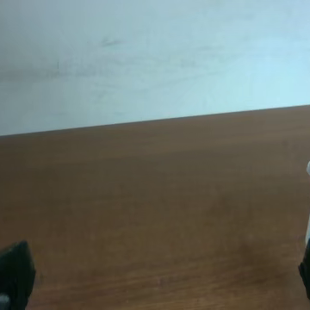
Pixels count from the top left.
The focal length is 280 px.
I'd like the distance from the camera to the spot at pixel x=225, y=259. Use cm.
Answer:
About 29.1cm.
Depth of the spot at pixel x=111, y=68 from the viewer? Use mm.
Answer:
Its depth is about 569mm.
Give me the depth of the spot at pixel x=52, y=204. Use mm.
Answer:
The spot at pixel x=52, y=204 sits about 401mm away.
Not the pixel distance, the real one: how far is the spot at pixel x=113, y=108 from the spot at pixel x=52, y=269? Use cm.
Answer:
I get 38.0cm.
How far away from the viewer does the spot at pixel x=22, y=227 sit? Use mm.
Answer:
It's about 366mm away.
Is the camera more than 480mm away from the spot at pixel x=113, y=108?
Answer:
Yes
